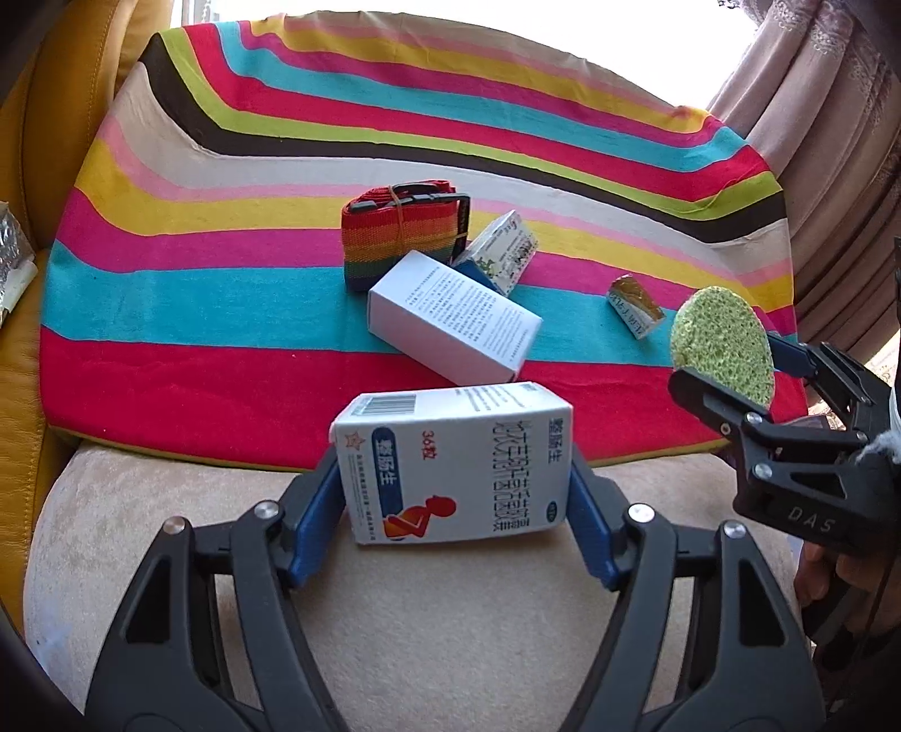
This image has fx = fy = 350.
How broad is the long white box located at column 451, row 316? My estimate is 5.3 cm.
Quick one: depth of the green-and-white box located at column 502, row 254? 21.3 cm, roughly.
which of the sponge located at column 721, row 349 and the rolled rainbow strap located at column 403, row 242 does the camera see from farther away The farther one is the rolled rainbow strap.
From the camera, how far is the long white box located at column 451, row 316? About 16.8 cm from the camera.
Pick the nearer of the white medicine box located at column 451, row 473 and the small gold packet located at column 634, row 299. The white medicine box, I think.
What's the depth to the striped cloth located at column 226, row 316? Maybe 17.9 cm.
